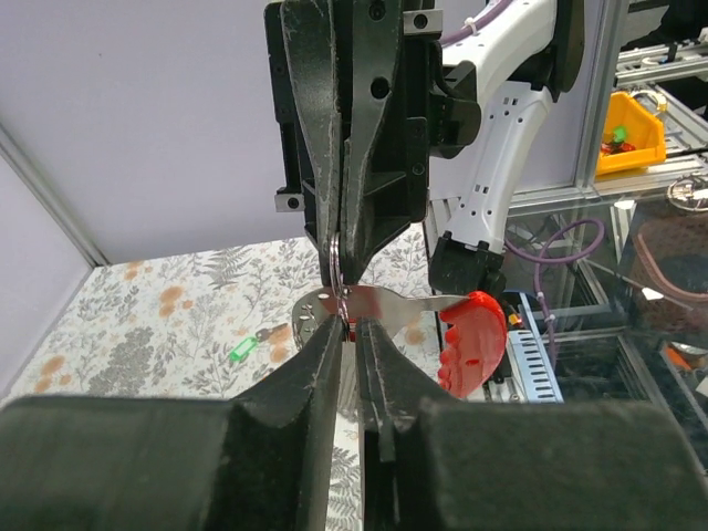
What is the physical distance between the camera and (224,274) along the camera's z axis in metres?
0.814

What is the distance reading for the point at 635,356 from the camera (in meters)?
0.529

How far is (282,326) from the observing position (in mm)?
685

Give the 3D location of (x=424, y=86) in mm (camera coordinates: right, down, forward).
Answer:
(32, -87, 203)

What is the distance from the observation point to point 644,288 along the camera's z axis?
604mm

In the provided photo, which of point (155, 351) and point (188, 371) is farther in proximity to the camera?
point (155, 351)

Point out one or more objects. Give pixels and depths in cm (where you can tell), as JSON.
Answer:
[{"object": "red curved tag", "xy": [474, 343]}, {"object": "yellow bin", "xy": [630, 127], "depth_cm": 83.8}]

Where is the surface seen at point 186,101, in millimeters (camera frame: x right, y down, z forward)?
(-292, -291, 731)

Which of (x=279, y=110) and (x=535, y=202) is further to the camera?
(x=535, y=202)

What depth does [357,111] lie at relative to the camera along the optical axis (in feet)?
0.541

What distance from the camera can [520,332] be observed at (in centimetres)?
59.0

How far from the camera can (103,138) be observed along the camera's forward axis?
0.779 metres

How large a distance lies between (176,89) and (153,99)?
0.158 ft

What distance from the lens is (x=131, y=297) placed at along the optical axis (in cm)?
82.2

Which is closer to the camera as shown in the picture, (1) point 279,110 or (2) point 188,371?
(1) point 279,110

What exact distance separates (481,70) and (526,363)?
0.365 meters

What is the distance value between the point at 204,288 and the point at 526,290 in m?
0.559

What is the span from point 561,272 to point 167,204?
0.742 m
